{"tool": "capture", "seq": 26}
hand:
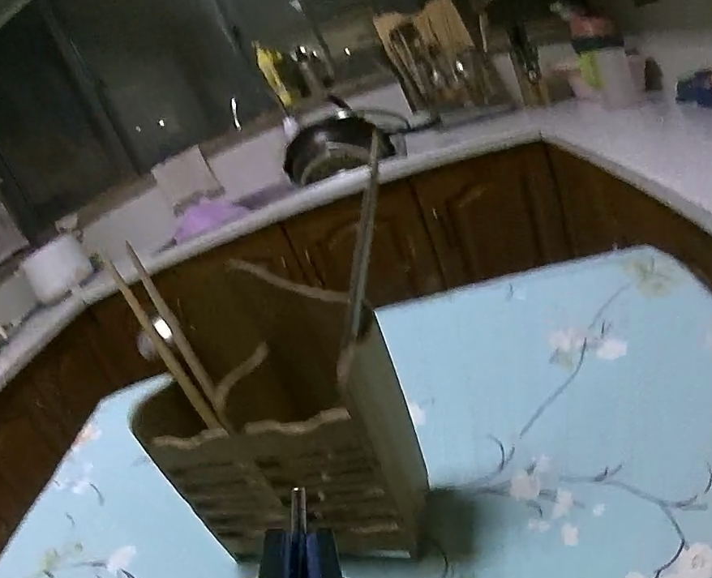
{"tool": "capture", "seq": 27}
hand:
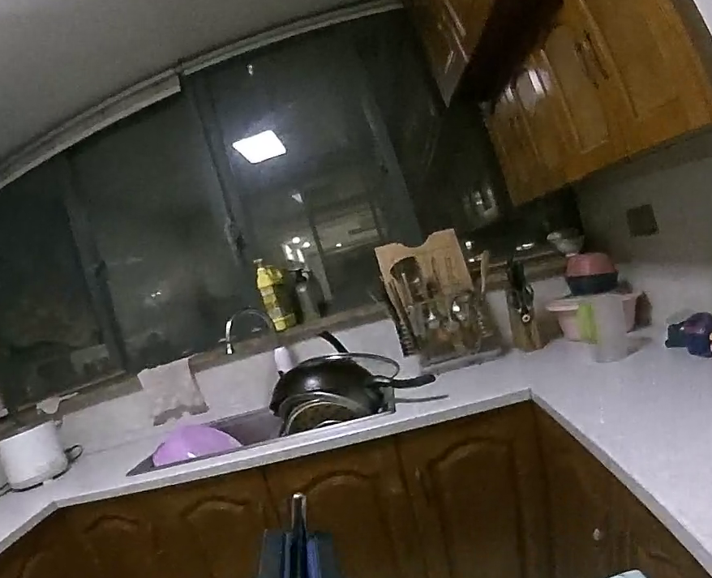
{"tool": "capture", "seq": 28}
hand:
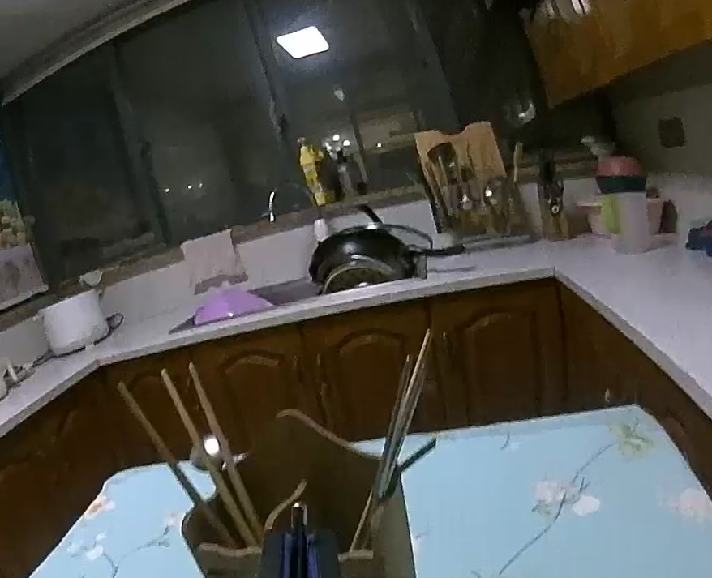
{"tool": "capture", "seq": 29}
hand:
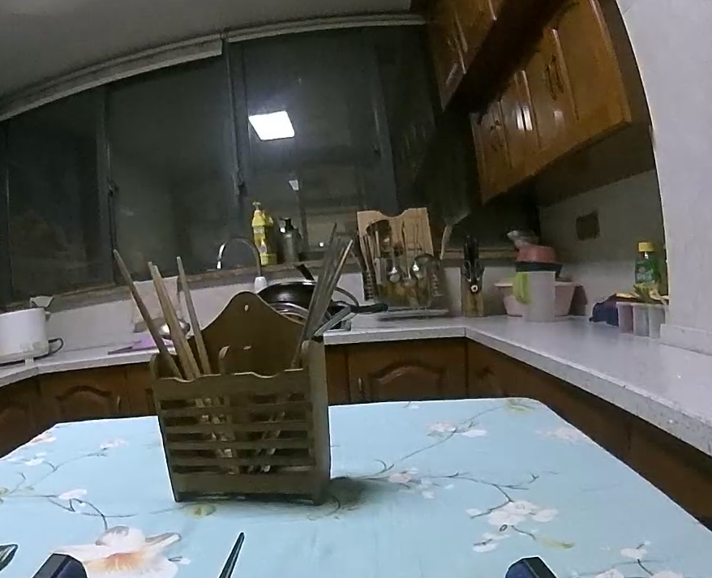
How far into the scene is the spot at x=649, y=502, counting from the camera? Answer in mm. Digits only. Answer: 302
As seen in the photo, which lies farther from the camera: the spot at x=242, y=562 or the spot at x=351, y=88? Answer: spot at x=351, y=88
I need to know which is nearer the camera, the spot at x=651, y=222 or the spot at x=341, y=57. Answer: spot at x=651, y=222
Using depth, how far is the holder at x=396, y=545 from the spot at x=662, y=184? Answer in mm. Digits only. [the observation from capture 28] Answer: 1490
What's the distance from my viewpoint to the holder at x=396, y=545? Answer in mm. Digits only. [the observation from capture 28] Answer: 264
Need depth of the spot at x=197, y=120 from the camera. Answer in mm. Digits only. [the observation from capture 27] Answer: 1726
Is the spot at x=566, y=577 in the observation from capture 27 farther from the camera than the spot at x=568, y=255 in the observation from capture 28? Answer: No
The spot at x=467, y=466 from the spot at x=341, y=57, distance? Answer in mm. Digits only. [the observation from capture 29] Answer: 1966
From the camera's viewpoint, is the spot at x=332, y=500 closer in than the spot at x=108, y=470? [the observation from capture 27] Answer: Yes
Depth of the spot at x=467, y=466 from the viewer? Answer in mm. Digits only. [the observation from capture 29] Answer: 412
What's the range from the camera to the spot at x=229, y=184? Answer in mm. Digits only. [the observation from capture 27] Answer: 1711
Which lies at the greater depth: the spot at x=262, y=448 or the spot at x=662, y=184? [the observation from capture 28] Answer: spot at x=662, y=184
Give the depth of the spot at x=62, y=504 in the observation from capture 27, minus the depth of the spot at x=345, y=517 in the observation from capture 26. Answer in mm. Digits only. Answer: 850
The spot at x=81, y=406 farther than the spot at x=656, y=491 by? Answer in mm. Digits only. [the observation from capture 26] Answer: 951
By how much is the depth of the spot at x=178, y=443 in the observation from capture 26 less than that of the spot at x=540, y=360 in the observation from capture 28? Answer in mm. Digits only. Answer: 910
